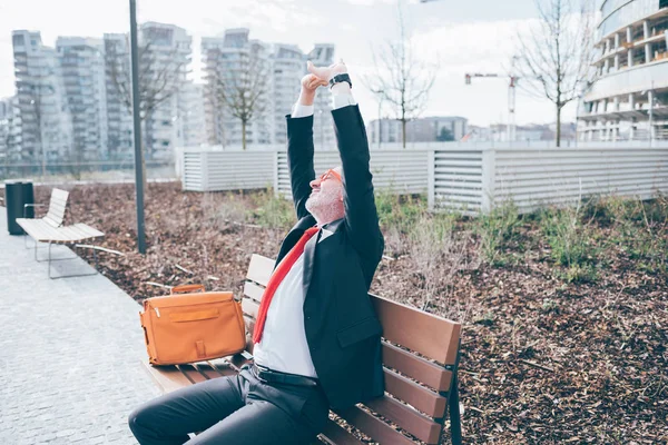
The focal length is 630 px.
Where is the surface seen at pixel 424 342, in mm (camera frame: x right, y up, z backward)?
(343, -453, -2369)

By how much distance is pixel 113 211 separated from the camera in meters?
14.2

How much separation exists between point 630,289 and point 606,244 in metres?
1.76

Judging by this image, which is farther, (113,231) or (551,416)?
(113,231)

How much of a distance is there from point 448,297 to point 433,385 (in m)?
3.23

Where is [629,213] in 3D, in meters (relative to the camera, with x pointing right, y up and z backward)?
(4.21, 0.13, -8.92)

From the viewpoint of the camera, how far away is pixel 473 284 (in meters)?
5.89

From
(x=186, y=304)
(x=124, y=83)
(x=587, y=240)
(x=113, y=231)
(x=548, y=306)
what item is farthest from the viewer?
(x=124, y=83)

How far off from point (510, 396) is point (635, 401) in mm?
684

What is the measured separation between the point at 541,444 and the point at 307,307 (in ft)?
5.20

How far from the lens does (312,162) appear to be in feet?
11.0

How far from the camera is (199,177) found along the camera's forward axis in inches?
767

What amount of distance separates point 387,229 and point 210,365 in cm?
545

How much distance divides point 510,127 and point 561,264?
169ft

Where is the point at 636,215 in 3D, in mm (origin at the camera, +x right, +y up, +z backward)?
(4320, 103, -8945)

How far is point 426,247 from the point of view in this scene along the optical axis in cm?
632

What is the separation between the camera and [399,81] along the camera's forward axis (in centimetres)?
2222

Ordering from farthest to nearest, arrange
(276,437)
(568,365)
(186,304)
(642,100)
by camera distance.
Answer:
(642,100)
(568,365)
(186,304)
(276,437)

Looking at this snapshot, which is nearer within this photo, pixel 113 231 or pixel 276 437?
pixel 276 437

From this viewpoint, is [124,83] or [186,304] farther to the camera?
[124,83]

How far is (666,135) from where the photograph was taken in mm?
53500

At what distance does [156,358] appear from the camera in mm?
3283

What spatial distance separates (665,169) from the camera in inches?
581
